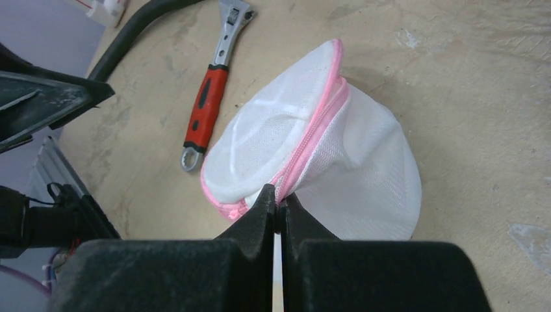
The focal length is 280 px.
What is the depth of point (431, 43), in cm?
22.3
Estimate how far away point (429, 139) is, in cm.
21.1
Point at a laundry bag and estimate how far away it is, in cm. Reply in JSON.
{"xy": [312, 140], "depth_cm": 15.0}
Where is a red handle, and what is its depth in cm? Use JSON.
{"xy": [205, 110], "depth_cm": 33.4}
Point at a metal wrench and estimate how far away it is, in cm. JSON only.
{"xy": [238, 14], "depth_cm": 34.1}
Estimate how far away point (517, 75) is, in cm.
18.9
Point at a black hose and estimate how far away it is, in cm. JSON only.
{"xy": [110, 62], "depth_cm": 50.6}
